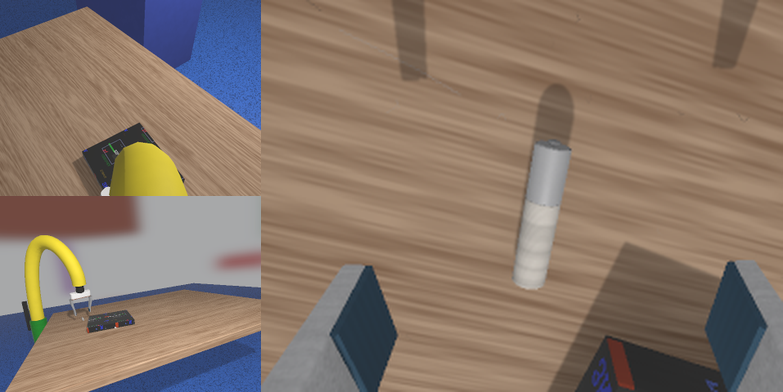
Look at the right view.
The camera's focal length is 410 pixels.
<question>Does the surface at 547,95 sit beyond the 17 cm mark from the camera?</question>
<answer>No.</answer>
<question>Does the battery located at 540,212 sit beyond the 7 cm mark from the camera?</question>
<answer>Yes.</answer>
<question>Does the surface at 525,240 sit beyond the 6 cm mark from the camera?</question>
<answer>Yes.</answer>
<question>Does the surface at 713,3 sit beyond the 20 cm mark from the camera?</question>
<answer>No.</answer>
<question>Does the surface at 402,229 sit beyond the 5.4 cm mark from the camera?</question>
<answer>Yes.</answer>
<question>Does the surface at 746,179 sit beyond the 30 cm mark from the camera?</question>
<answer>No.</answer>
